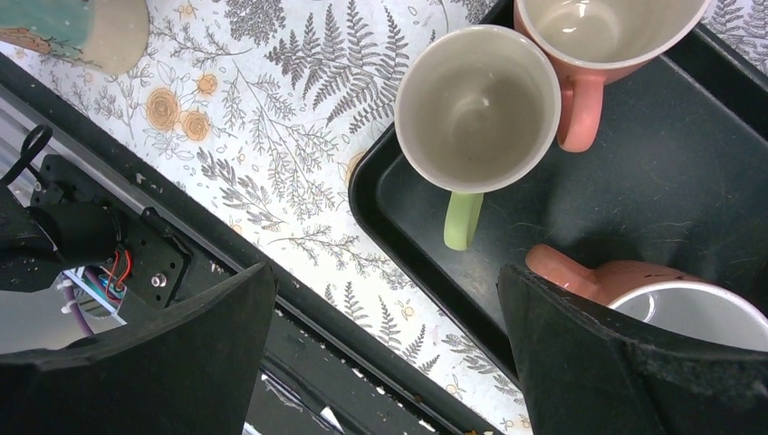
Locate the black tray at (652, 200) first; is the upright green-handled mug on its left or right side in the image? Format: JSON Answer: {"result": "left"}
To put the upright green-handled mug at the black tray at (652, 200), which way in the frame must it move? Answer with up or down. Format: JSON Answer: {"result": "down"}
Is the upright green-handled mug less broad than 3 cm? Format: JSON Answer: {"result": false}
